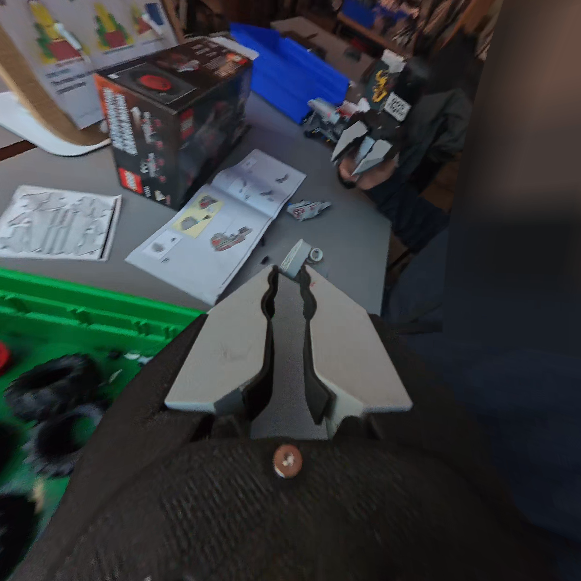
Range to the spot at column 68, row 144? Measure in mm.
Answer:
372 mm.
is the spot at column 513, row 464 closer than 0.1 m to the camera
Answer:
No.
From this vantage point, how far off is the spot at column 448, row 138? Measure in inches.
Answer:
44.8 in.
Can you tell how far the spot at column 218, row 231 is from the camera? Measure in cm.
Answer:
37.3 cm.
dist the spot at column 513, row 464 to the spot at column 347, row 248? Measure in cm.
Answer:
35.6 cm.
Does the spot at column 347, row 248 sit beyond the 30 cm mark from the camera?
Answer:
Yes.
